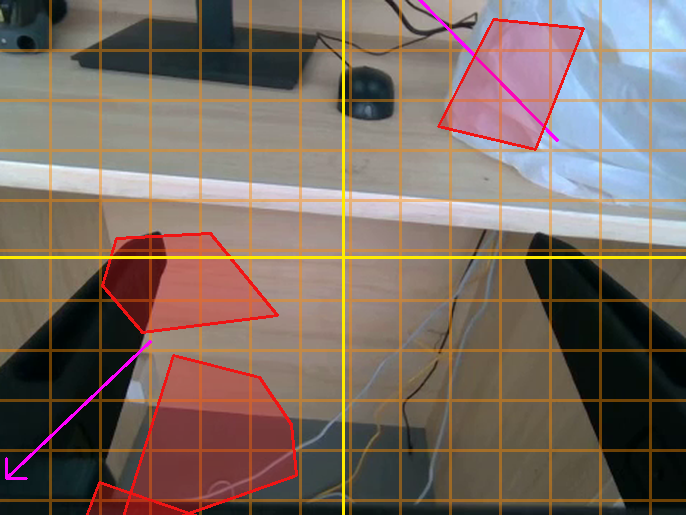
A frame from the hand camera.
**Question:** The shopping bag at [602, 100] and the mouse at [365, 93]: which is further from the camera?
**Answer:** The mouse is farther.

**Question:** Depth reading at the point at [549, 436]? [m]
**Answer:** Approximately 0.64 metres.

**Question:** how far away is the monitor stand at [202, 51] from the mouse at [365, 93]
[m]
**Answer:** Straight line: 0.20 metres.

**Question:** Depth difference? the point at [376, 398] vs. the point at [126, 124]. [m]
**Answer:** Something like 0.73 metres.

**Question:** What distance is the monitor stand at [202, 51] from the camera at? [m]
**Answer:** I'd estimate 0.48 metres.

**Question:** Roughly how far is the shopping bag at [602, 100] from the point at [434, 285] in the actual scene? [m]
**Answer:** Roughly 0.61 metres in a straight line.

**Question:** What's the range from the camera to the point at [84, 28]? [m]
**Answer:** The point at [84, 28] sits about 0.53 metres away.

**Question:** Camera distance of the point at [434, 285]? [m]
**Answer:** Around 0.89 metres.

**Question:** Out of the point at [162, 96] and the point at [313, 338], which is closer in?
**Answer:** The point at [162, 96] is closest.

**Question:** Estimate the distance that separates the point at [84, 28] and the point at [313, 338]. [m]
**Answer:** Roughly 0.67 metres.

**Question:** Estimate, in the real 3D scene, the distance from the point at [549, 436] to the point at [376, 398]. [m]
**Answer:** It's about 0.49 metres.

